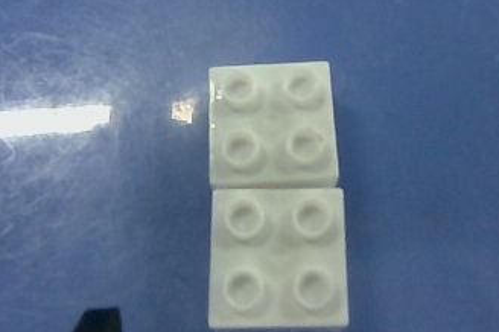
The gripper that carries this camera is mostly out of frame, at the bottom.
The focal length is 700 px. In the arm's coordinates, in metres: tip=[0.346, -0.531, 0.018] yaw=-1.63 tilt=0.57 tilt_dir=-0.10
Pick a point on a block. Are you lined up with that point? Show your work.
Block: pixel (276, 238)
Where the gripper would land: (334, 327)
Error right in the picture: about -0.013 m
Error up in the picture: about 0.020 m
Picture right, in the arm's axes = (cos(yaw), sin(yaw)) = (cos(-1.63), sin(-1.63)) = (-0.059, -0.998)
Picture up, in the arm's axes = (-sin(yaw), cos(yaw)) = (0.998, -0.059)
Move = error right * picture right + error up * picture up = -0.013 * (-0.059, -0.998) + 0.020 * (0.998, -0.059) = (0.021, 0.012) m
Goal = tip + move = (0.346, -0.531) + (0.021, 0.012) = (0.367, -0.519) m
Length of the move = sqrt(0.021^2 + 0.012^2) = 0.024 m
Lined up (within 0.02 m)? 0.024 >= 0.02, so no
